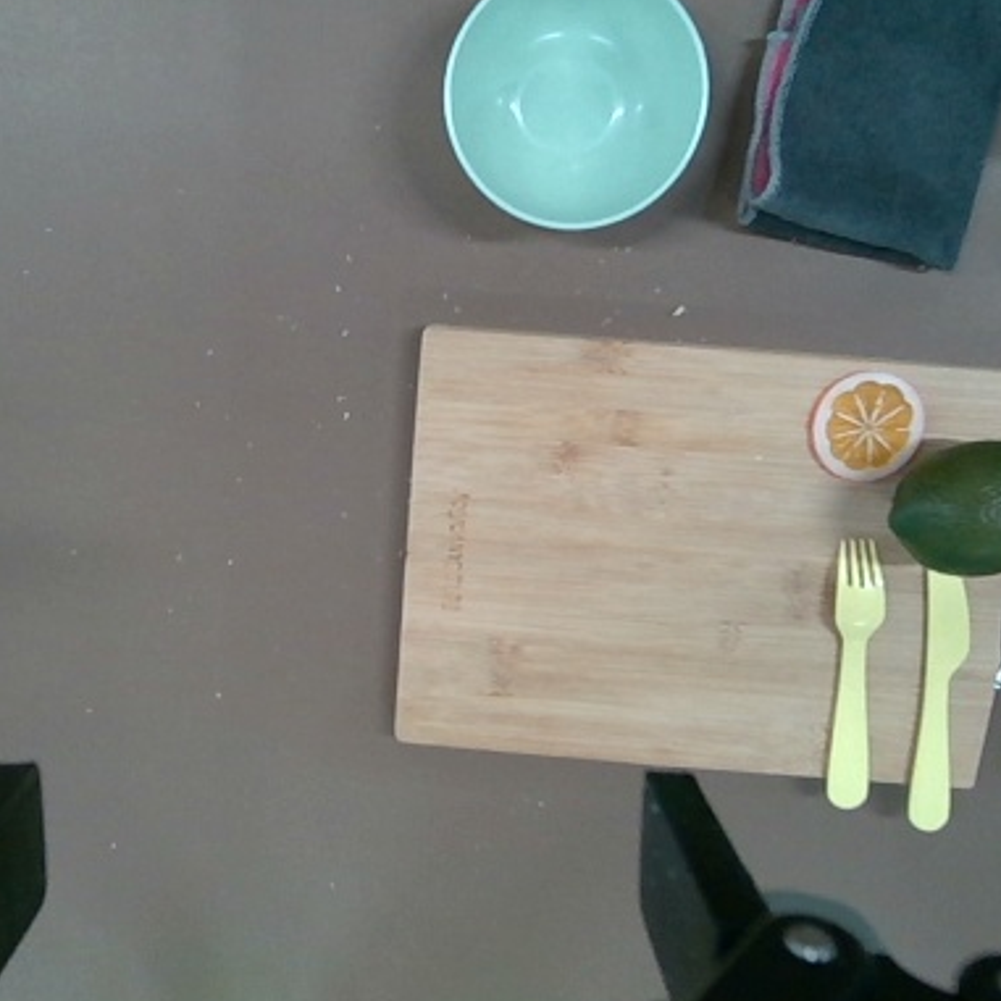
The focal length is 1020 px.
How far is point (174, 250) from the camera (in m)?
0.538
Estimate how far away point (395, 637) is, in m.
0.579
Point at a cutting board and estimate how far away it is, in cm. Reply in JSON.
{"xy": [626, 555], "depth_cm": 54.7}
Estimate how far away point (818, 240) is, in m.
0.518
